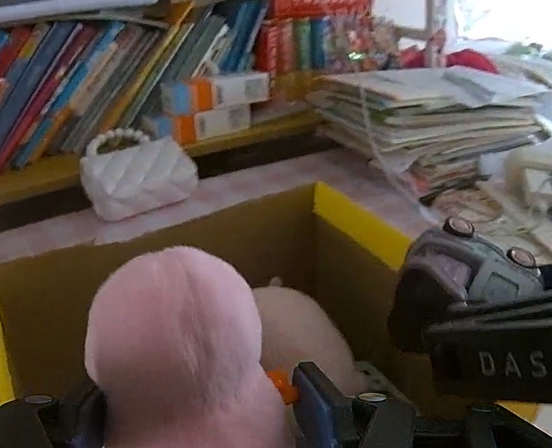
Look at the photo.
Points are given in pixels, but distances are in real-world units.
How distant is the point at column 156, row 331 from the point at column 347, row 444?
roughly 5.1 centimeters
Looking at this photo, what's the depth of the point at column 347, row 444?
roughly 9.7 centimeters
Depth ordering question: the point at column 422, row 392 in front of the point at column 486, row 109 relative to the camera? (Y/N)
Y
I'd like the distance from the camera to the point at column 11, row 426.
roughly 8.1 centimeters
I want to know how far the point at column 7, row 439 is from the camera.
roughly 7.6 centimeters
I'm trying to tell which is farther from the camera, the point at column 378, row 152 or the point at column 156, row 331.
the point at column 378, row 152
